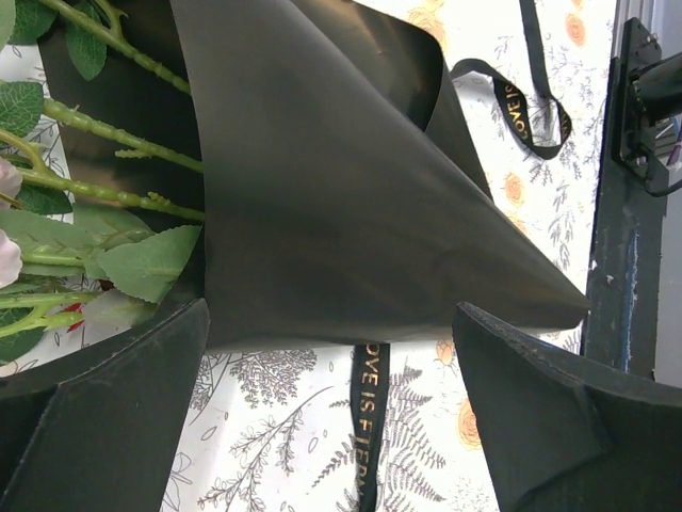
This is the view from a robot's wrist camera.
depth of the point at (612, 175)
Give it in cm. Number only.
43.4

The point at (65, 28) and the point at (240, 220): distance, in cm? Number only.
14.2

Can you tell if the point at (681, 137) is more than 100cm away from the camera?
Nope.

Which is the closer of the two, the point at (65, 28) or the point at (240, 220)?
point at (240, 220)

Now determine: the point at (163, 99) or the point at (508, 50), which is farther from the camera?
point at (508, 50)

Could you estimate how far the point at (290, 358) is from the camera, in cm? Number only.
23.2

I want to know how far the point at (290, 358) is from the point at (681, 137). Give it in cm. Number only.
57.7

